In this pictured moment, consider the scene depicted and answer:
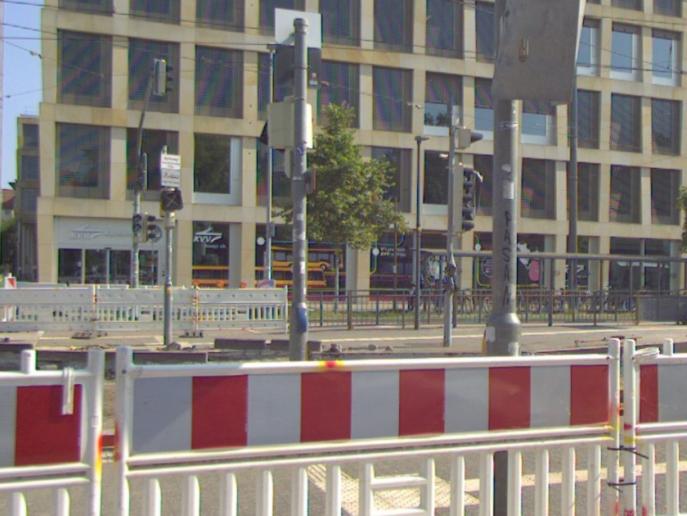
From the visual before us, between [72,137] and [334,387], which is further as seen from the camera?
[72,137]

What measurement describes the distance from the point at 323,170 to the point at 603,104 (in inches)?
791

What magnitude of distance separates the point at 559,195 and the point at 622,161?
4.70m

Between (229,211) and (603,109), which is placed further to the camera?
(603,109)

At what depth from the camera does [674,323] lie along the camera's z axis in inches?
801

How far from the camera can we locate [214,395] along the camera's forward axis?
1332 cm

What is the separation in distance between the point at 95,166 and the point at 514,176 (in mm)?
19977

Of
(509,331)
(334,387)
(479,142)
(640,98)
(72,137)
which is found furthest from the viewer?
(640,98)

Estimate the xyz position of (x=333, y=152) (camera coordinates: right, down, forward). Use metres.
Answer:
(-0.35, -3.66, 29.34)

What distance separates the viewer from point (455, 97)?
131 ft

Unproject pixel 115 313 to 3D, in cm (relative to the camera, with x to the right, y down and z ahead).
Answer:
(-511, 120, 1857)

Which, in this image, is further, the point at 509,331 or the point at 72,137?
the point at 72,137

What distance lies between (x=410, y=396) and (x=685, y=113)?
122 feet

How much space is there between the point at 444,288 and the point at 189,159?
21.6 m

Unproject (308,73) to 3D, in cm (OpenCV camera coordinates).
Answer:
(-29, -150, 686)

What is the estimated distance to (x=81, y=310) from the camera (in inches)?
720

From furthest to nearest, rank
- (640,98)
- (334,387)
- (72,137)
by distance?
(640,98), (72,137), (334,387)

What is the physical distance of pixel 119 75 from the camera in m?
34.8

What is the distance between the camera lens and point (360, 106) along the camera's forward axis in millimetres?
38060

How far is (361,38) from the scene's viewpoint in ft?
10.4

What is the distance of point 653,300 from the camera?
74.4 ft

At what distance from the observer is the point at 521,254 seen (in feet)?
135

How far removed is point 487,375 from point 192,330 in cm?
1556
